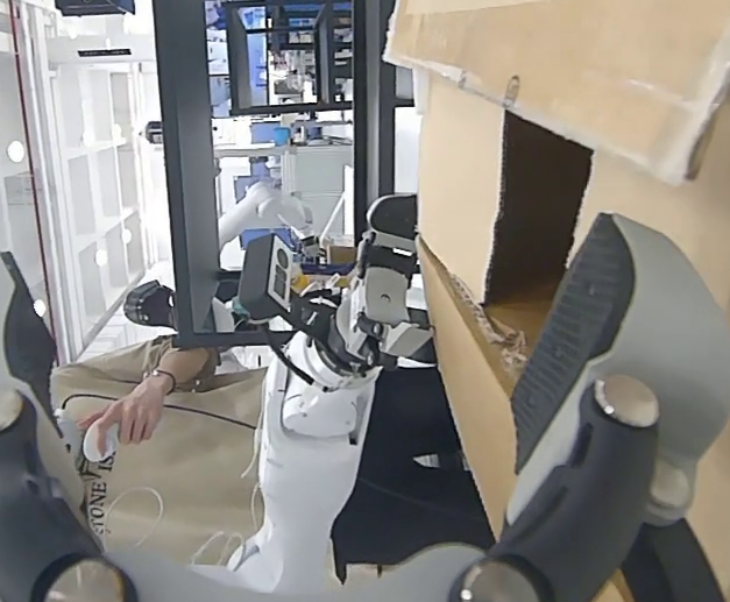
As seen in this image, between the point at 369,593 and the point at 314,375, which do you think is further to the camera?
the point at 314,375

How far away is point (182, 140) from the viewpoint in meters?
0.819

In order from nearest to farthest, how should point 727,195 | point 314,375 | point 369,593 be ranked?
1. point 369,593
2. point 727,195
3. point 314,375

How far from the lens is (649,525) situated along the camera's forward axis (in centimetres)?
8.6

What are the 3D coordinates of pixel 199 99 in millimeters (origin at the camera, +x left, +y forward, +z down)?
(290, 934, -342)

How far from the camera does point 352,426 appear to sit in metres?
0.619

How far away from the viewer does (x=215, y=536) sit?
35.47 inches

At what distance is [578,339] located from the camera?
0.296 ft

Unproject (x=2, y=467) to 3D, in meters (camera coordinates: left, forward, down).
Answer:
(0.046, 0.074, 0.022)

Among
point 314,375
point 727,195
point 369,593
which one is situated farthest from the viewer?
point 314,375

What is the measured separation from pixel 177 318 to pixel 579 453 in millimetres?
875

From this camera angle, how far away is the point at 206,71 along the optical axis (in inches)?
39.36

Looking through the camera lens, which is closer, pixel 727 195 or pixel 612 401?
pixel 612 401

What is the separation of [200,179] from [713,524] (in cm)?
90.6

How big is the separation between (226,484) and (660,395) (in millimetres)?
967

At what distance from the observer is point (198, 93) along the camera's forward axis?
916 millimetres

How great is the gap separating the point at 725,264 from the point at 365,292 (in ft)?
1.159

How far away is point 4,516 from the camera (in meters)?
0.069

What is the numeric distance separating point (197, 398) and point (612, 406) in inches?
41.16

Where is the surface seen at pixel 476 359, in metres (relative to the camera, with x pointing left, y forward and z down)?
(-0.053, 0.281, 0.028)

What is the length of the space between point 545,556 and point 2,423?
0.070 metres

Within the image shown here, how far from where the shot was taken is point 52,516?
71 millimetres
